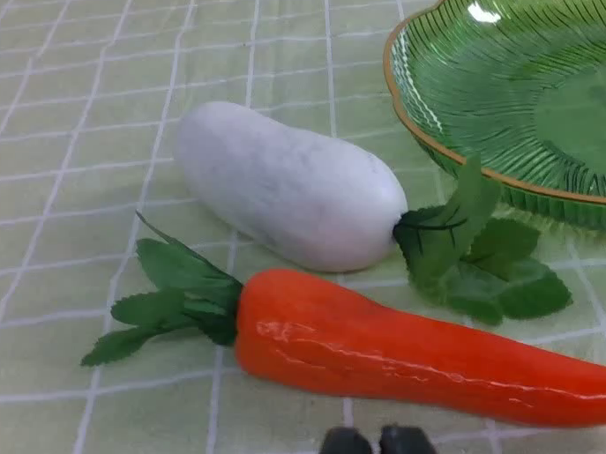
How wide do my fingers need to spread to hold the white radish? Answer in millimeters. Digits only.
50

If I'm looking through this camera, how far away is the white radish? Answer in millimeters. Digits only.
299

